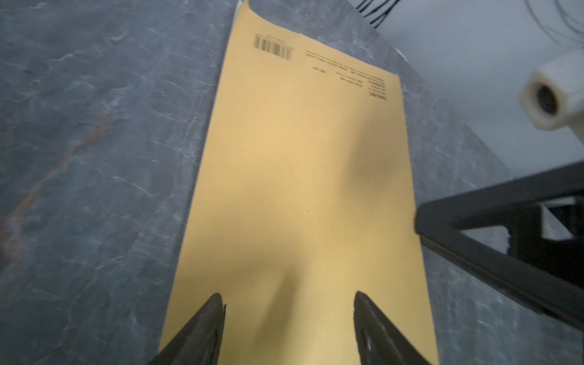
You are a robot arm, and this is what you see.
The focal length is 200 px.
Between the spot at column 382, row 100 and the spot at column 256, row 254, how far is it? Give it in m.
I'd say 0.184 m.
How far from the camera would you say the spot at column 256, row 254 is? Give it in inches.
About 4.9 in.
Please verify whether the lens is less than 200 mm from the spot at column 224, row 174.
yep
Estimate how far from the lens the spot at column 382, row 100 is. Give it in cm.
Roughly 20.6 cm from the viewpoint.
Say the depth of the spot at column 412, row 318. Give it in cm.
14.7 cm from the camera.
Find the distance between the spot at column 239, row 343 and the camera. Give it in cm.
The spot at column 239, row 343 sits about 10.9 cm away.
